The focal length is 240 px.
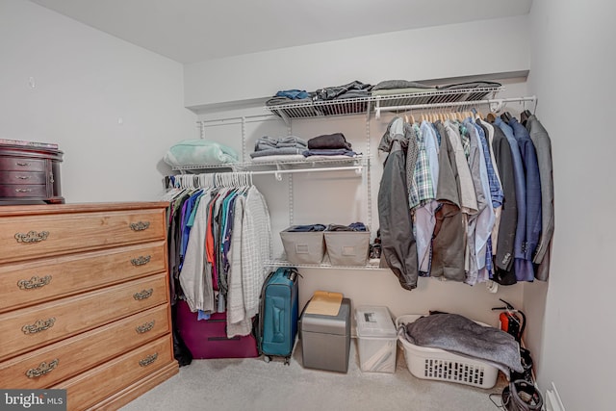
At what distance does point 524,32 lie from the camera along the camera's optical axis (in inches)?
62.3

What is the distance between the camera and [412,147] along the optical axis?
1.36 meters

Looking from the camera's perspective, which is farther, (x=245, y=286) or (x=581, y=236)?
(x=245, y=286)

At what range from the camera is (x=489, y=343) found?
1.47 metres

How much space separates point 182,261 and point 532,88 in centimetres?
260

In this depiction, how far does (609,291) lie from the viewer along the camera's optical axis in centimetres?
80

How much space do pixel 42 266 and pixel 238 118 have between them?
5.36 feet

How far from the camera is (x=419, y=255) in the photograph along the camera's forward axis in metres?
1.33

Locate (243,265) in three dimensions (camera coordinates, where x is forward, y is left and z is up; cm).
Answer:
(158, 43, -40)

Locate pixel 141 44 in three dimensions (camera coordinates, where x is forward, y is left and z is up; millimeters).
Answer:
(1881, 1314, 1272)

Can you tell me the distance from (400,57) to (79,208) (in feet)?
7.27

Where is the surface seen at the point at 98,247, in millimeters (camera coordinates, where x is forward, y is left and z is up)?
(1271, 1119, -226)

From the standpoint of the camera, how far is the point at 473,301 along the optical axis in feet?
5.92

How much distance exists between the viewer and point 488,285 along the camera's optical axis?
1509 mm

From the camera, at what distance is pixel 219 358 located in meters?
1.77

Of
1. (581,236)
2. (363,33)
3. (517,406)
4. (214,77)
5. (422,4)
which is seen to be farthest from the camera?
(214,77)

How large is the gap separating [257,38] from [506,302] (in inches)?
107

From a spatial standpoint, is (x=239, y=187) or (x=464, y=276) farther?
(x=239, y=187)

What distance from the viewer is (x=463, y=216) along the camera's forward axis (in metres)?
1.27

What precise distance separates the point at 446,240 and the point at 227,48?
2145 mm

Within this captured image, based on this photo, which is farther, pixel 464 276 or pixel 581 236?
pixel 464 276

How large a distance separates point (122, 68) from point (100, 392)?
2.12 metres

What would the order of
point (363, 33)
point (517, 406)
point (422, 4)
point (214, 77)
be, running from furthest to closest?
point (214, 77) > point (363, 33) > point (422, 4) > point (517, 406)
